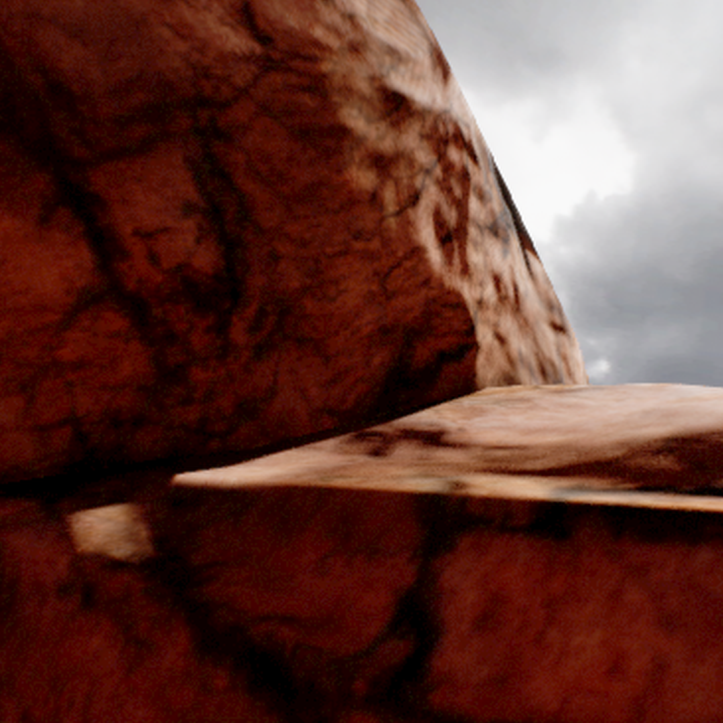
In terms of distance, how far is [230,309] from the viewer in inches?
241

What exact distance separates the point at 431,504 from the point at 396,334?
3.34 meters

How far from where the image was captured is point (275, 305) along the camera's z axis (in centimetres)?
635

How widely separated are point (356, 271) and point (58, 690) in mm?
4315

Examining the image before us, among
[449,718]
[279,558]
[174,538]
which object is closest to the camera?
[449,718]

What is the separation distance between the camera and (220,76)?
18.5 ft

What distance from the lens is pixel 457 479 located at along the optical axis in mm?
4267

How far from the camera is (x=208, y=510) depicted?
497 centimetres

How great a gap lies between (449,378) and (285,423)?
1.98 m

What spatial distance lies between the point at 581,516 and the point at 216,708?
84.8 inches

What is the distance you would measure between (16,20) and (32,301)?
7.23 ft

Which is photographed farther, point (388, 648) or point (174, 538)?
point (174, 538)

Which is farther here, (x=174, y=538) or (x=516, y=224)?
(x=516, y=224)

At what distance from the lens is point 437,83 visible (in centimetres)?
758

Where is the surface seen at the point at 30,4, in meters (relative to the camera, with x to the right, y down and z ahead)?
(-2.57, -2.85, 5.42)

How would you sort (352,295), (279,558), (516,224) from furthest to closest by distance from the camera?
(516,224)
(352,295)
(279,558)

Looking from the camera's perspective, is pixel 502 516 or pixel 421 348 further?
pixel 421 348

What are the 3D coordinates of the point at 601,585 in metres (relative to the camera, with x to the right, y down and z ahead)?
(1.19, 1.10, 3.00)

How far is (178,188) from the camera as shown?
5.65 meters

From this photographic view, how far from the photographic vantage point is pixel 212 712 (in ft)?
11.6

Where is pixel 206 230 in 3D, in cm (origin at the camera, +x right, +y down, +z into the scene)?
(-132, -118, 585)

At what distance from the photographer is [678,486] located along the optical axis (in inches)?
136

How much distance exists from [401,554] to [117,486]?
9.30 ft
